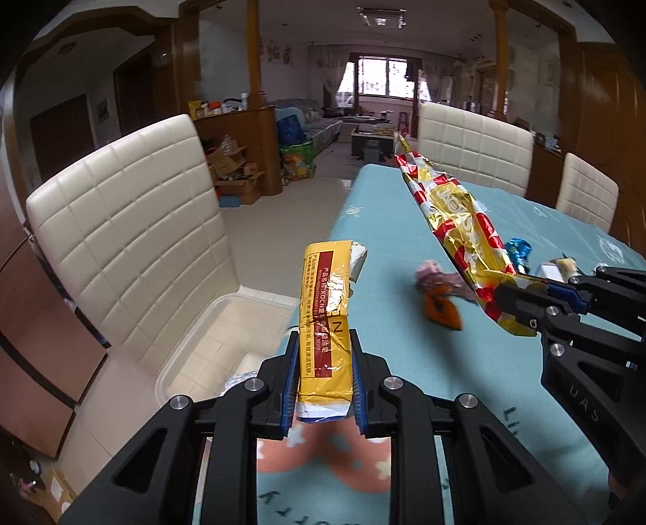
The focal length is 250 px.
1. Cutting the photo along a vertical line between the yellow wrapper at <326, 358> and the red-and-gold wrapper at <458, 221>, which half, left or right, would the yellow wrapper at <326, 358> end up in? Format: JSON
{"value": "left"}
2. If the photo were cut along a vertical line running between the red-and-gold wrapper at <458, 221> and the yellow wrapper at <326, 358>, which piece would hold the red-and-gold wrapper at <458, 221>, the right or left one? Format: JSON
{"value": "right"}
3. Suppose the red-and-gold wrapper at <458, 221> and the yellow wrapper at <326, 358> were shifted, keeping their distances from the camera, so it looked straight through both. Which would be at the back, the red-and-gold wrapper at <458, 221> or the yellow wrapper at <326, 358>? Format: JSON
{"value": "the red-and-gold wrapper"}
